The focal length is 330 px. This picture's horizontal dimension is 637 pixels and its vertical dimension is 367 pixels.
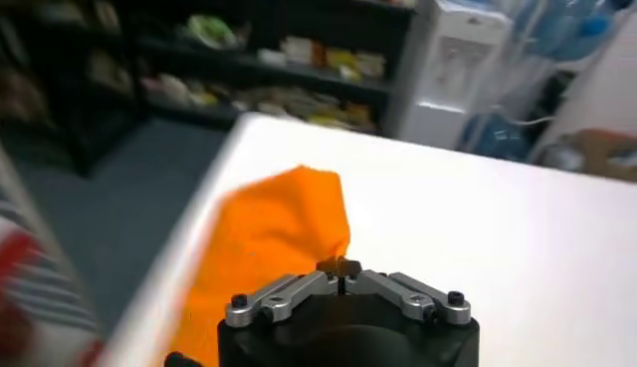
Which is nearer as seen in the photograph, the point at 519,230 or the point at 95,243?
the point at 519,230

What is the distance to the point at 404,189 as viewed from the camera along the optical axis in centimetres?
53.4

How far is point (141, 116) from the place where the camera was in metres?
1.84

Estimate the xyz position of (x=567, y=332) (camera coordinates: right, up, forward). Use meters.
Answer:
(0.293, -0.174, 0.383)

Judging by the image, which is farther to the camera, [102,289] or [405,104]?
[405,104]

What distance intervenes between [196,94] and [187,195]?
26.92 inches

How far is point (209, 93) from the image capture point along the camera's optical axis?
1.92m

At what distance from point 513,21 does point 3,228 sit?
196.3 cm

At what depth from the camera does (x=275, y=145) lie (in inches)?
22.55

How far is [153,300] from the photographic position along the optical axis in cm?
33.8

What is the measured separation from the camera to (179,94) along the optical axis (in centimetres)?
187.0

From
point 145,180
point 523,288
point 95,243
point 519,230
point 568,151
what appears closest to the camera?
point 523,288

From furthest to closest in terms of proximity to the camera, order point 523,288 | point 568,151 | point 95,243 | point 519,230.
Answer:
1. point 568,151
2. point 95,243
3. point 519,230
4. point 523,288

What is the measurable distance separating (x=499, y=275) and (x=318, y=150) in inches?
13.25

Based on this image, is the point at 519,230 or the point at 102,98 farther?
the point at 102,98

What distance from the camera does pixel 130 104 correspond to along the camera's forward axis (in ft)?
6.15

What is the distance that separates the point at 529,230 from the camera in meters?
0.51

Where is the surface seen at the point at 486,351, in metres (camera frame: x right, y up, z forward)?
(0.180, -0.179, 0.351)

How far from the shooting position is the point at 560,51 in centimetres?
135.3

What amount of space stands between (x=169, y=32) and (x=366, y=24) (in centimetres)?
104.7

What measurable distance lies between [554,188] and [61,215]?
1719mm

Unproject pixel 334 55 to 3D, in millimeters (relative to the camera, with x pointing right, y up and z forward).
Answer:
(80, 700, 1765)

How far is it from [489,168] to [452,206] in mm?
164
